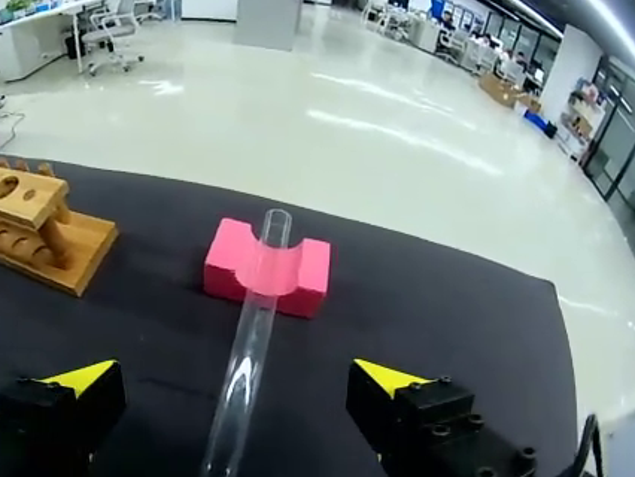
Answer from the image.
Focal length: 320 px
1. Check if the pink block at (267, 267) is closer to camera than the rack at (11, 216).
no
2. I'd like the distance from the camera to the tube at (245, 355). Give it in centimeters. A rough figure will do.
18
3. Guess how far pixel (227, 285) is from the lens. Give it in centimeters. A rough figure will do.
20
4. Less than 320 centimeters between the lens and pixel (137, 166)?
yes
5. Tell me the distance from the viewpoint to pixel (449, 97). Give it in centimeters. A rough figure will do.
362
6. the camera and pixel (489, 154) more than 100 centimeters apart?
yes
